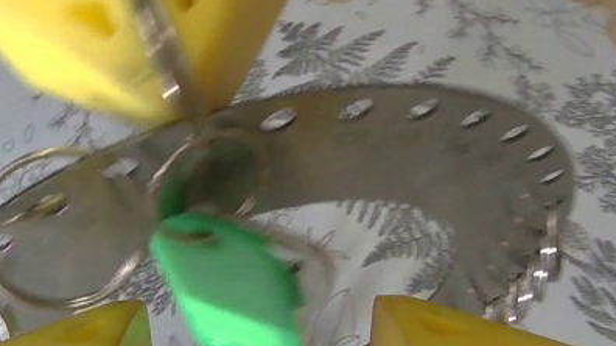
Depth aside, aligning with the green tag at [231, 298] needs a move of 0.5 centimetres to the left and 0.5 centimetres up.
